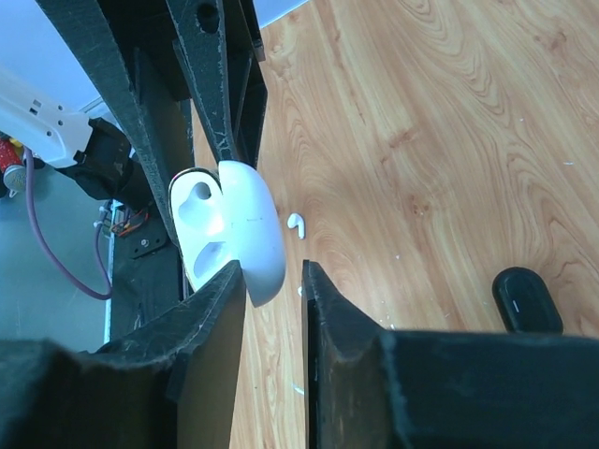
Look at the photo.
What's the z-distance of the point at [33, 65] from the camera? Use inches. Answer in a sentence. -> The point at [33, 65] is at a depth of 27.9 inches.
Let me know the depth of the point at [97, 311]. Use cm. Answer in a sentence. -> From the lens, the point at [97, 311] is about 56.2 centimetres away.
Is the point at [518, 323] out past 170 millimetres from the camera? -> Yes
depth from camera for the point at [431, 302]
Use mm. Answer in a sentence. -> The point at [431, 302] lies at roughly 376 millimetres from the camera.
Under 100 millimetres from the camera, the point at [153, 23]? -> No
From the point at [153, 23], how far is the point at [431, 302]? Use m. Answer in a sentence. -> The distance of the point at [153, 23] from the point at [431, 302] is about 0.323 metres.
